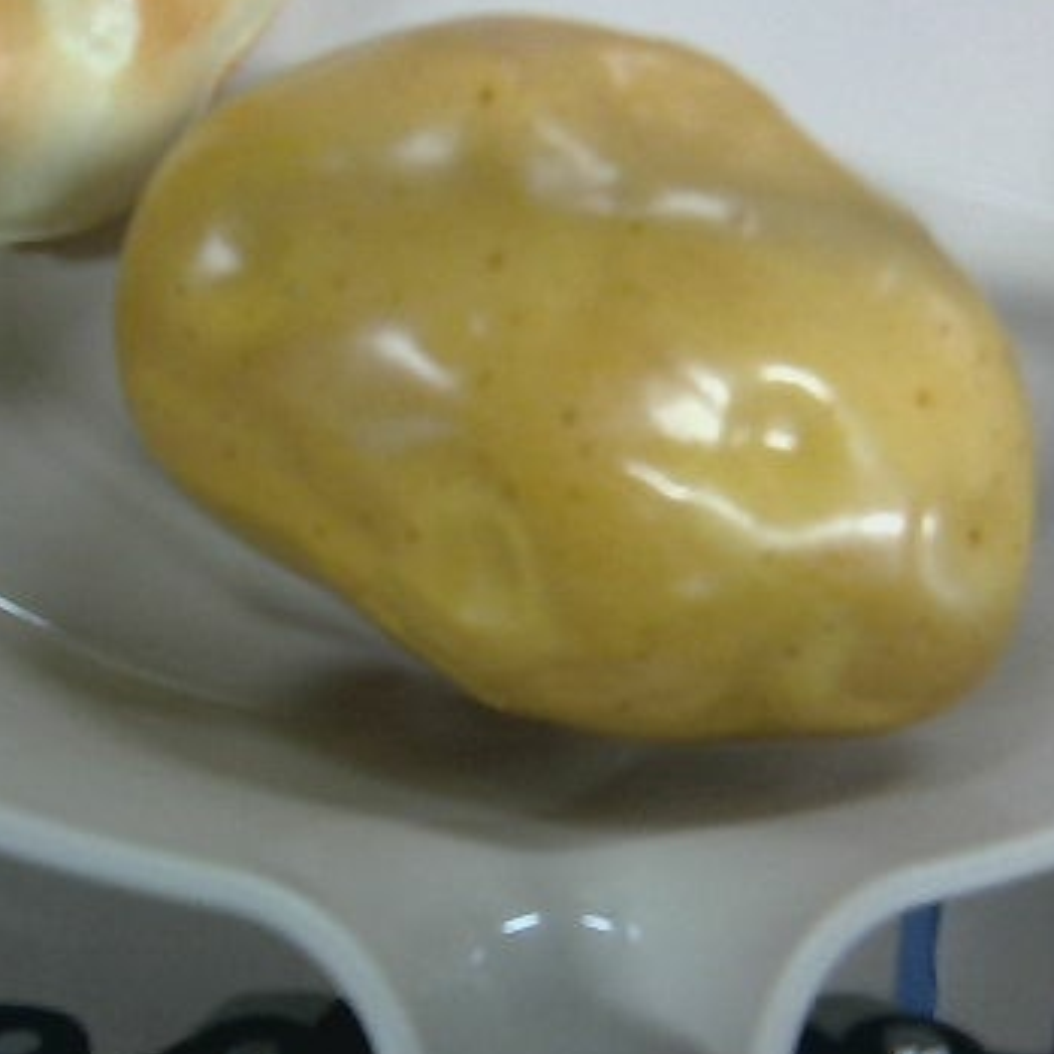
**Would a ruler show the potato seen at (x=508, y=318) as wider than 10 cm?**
Nope.

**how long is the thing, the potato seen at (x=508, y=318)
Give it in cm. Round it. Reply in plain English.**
Measured end to end, the potato seen at (x=508, y=318) is approximately 10 cm.

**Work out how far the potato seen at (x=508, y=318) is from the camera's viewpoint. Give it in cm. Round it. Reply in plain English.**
The distance from the camera to the potato seen at (x=508, y=318) comes out to 14 cm.

